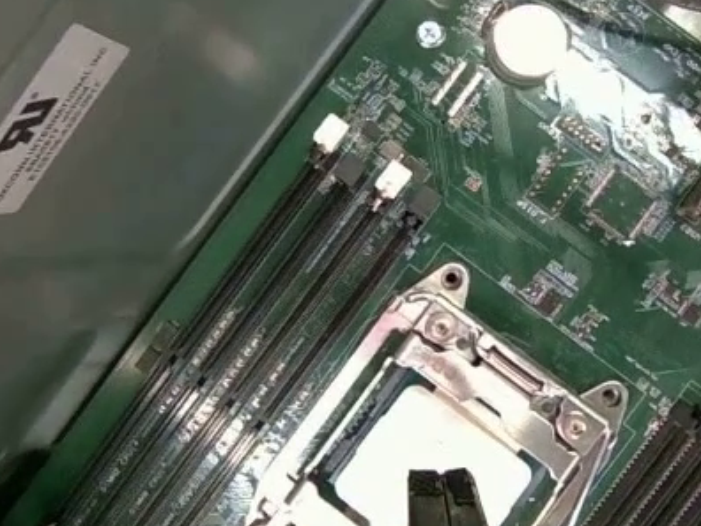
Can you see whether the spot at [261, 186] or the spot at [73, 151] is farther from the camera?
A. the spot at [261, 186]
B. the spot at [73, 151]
A.
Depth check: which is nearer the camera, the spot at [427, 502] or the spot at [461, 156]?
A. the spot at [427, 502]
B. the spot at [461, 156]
A.
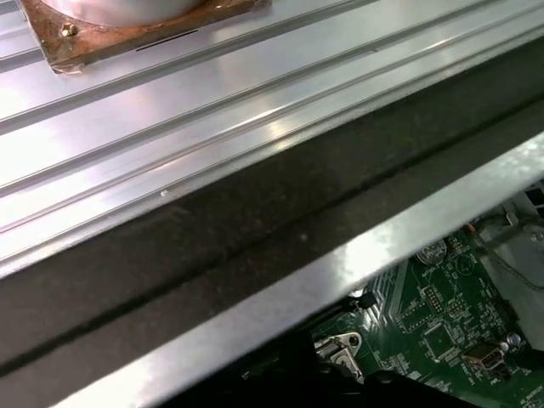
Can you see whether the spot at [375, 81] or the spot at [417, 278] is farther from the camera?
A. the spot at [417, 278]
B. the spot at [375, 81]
B.
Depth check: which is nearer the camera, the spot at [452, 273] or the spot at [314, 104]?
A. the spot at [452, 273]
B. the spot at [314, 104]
A.
